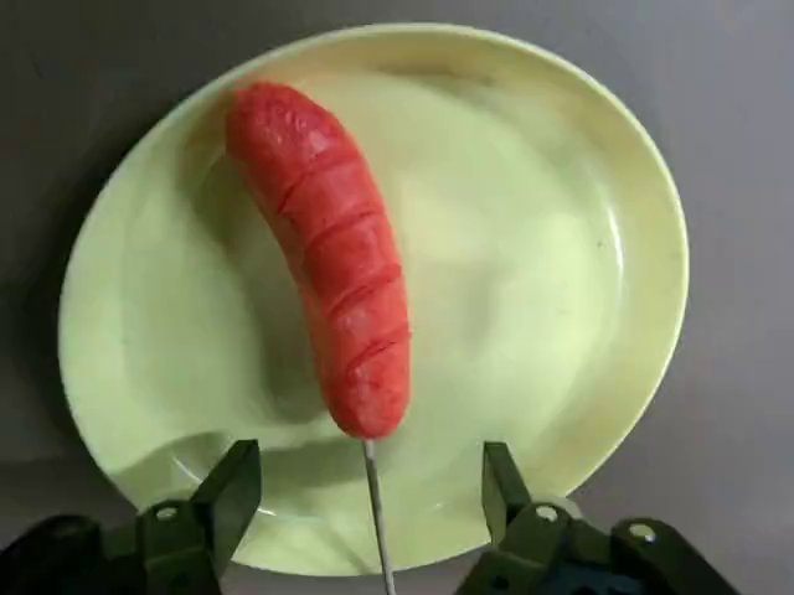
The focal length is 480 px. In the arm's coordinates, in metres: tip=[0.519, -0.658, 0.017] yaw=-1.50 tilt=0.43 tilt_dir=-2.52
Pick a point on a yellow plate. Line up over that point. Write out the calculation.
Yellow plate: at (520, 272)
Where the gripper would land: (373, 460)
Gap right in the picture ~ 0.055 m
Gap up in the picture ~ 0.051 m
Picture right, in the arm's axes = (cos(yaw), sin(yaw)) = (cos(-1.50), sin(-1.50)) = (0.071, -0.997)
Picture up, in the arm's axes = (-sin(yaw), cos(yaw)) = (0.997, 0.071)
Move = gap right * picture right + gap up * picture up = 0.055 * (0.071, -0.997) + 0.051 * (0.997, 0.071) = (0.055, -0.051) m
Target = tip + move = (0.519, -0.658) + (0.055, -0.051) = (0.574, -0.709) m
Distance to move = sqrt(0.055**2 + (-0.051)**2) = 0.075 m
Lined up already (within 0.02 m)? 0.075 >= 0.02, so no
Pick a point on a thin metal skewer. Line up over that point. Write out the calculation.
Thin metal skewer: at (375, 508)
Where the gripper would land: (373, 460)
Gap right in the picture ~ 0.000 m
Gap up in the picture ~ -0.020 m
Picture right, in the arm's axes = (cos(yaw), sin(yaw)) = (cos(-1.50), sin(-1.50)) = (0.071, -0.997)
Picture up, in the arm's axes = (-sin(yaw), cos(yaw)) = (0.997, 0.071)
Move = gap right * picture right + gap up * picture up = 0.000 * (0.071, -0.997) + (-0.020) * (0.997, 0.071) = (-0.020, -0.001) m
Target = tip + move = (0.519, -0.658) + (-0.020, -0.001) = (0.499, -0.659) m
Distance to move = sqrt((-0.020)**2 + (-0.001)**2) = 0.02002 m
Lined up already (within 0.02 m)? 0.02002 >= 0.02, so no
